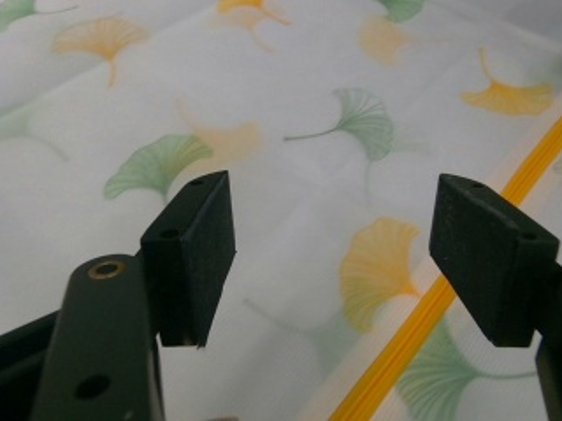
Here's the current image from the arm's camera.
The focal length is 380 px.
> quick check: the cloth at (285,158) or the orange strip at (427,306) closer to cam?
the orange strip
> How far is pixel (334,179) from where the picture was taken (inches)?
around 7.4 inches
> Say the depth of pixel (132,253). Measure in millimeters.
around 172 millimeters
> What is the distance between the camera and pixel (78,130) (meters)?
around 0.215 meters
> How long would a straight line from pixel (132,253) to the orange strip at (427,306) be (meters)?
around 0.128 meters
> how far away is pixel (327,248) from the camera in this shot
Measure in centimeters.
around 16.7 centimeters
